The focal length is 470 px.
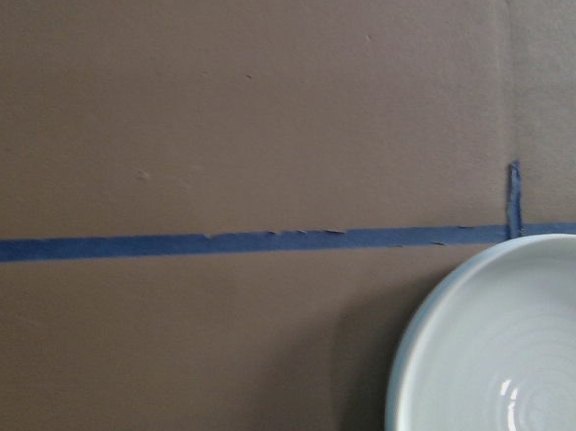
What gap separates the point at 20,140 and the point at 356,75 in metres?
0.171

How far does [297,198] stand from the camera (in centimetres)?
24.2

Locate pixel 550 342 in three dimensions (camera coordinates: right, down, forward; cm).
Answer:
(13.7, 6.7, 24.2)

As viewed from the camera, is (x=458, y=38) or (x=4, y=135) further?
(x=458, y=38)

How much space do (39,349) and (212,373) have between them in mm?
82

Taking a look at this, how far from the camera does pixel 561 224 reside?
0.265 meters

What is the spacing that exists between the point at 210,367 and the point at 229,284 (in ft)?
0.136

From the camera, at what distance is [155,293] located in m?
0.227

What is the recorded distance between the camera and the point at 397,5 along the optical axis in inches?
10.10

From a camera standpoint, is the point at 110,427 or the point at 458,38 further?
the point at 458,38

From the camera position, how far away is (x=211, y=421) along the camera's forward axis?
22.7 cm

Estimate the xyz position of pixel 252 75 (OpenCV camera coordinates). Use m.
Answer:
(-0.018, -0.073, 0.241)

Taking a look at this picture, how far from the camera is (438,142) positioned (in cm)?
25.6

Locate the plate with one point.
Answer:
(513, 358)

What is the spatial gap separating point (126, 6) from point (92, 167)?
0.271 ft

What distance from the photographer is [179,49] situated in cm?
23.6

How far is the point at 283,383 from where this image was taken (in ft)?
0.771
